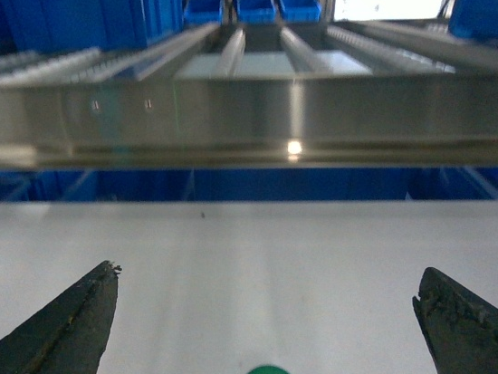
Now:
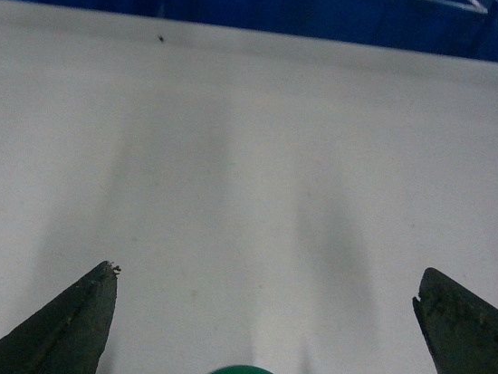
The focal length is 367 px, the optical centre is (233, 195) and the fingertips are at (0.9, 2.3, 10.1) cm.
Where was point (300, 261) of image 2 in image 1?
[297, 316]
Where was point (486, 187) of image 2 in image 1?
[409, 262]
